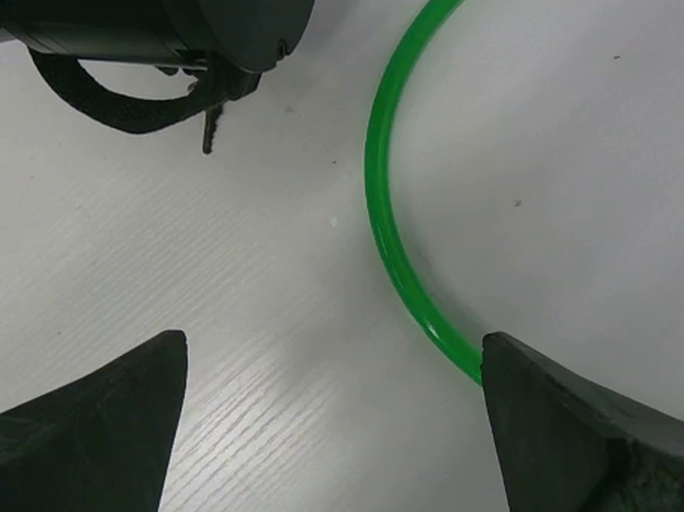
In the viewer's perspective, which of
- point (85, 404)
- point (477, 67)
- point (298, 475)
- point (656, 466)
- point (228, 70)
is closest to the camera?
point (656, 466)

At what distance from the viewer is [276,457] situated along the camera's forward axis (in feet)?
0.959

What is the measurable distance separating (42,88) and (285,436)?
0.748 ft

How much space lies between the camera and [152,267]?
30.4cm

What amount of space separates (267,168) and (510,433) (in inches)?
8.50

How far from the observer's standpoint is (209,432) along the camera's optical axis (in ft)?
0.967

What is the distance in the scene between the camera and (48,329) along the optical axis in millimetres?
302

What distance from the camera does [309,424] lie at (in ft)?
0.963

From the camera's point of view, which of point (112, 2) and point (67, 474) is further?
point (112, 2)

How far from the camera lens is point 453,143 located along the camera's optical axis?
0.307m

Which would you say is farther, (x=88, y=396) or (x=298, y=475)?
(x=298, y=475)

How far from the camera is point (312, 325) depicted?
299 mm

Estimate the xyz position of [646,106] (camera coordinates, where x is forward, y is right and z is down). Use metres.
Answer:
(0.307, 0.159, -0.078)

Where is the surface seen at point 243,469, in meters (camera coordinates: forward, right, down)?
(0.292, -0.050, 0.109)

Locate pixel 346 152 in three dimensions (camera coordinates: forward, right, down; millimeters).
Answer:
(308, 2, -54)

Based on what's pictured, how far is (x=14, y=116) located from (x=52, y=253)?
0.079 metres

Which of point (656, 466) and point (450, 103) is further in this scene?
point (450, 103)

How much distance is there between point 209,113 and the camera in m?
0.309

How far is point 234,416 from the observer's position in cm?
29.5

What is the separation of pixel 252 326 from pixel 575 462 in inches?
8.88

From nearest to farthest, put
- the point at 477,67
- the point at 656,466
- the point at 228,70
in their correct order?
the point at 656,466 < the point at 228,70 < the point at 477,67

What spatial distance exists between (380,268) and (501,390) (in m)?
0.173

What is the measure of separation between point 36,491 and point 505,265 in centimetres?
25.8
